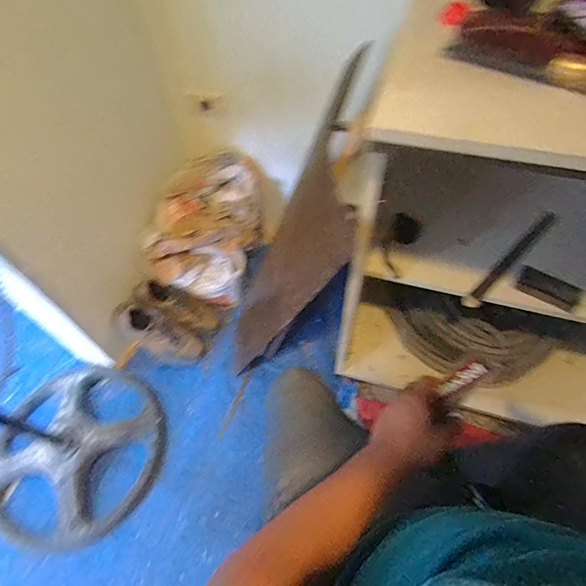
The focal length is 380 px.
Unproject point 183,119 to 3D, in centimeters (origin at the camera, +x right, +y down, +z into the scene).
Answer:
(-34.4, -54.3, 117.9)

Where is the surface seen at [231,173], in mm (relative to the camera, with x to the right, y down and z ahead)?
(-200, -393, 1235)

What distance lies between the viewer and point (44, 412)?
1075 millimetres

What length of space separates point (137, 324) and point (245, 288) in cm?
35.6

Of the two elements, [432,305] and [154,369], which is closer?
[432,305]

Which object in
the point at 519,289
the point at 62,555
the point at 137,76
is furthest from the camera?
the point at 137,76

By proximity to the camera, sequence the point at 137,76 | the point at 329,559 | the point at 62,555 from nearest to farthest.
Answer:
the point at 329,559 → the point at 62,555 → the point at 137,76

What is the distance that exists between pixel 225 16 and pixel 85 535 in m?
1.408

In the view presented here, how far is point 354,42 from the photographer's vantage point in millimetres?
903

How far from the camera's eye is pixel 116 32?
1.031m

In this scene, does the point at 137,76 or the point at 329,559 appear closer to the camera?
the point at 329,559

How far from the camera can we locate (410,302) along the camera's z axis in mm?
1065

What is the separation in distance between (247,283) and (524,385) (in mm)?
903

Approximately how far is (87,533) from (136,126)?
116.8 cm

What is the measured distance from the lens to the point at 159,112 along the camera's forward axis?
3.843 feet

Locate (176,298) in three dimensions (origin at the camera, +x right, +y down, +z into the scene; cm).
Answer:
(-37.0, 1.7, 119.1)

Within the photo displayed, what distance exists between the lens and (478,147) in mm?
377

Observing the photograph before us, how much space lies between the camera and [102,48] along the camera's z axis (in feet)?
3.439

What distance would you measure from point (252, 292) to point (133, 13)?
33.15 inches

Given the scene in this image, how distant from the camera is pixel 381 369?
42.63 inches

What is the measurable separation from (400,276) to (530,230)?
28.0 centimetres

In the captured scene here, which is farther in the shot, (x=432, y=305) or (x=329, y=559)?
(x=432, y=305)

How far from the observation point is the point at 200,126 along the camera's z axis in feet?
3.902
